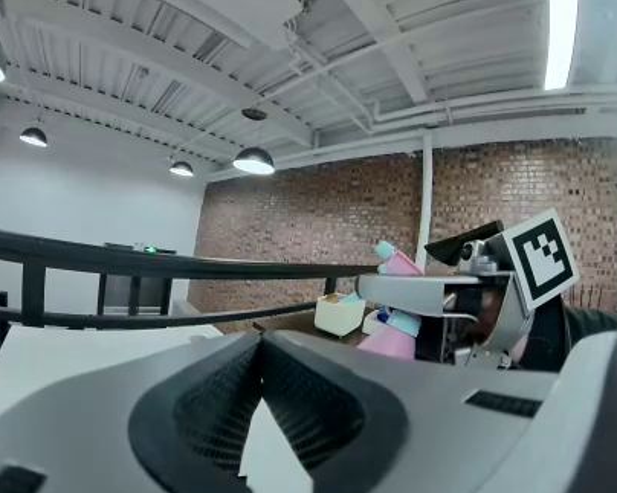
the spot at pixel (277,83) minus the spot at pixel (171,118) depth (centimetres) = -89
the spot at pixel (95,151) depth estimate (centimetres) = 340
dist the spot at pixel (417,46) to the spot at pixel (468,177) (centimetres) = 170
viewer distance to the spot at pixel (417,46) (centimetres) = 182
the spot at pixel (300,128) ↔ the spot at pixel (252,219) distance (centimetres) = 208
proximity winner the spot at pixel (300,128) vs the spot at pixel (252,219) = spot at pixel (300,128)
